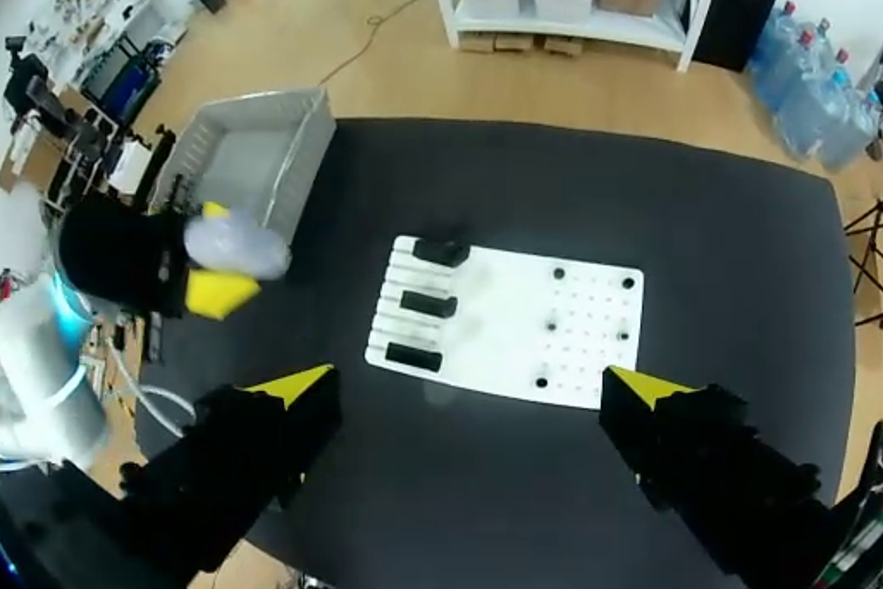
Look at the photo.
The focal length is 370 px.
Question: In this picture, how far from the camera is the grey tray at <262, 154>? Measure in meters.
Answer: 0.539 m

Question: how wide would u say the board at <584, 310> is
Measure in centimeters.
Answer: 15.8 cm

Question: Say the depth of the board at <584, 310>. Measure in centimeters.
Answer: 37.9 cm

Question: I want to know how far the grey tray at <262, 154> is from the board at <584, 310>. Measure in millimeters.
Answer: 568 mm

